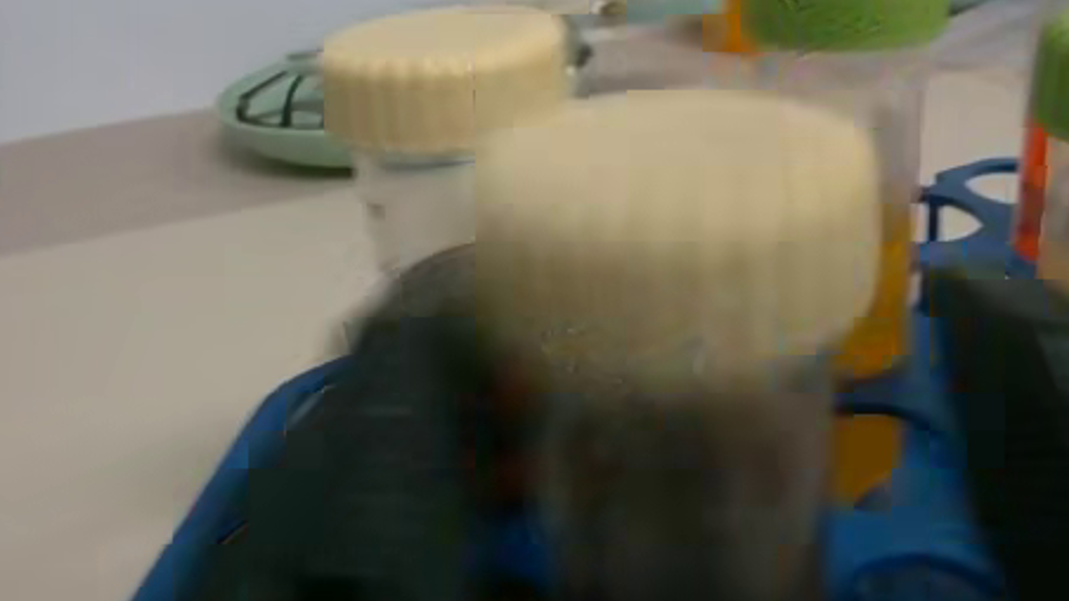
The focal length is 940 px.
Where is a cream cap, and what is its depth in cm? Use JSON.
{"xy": [419, 83], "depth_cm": 12.2}
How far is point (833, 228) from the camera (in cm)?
7.6
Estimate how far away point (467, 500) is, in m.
0.068
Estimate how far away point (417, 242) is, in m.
0.132
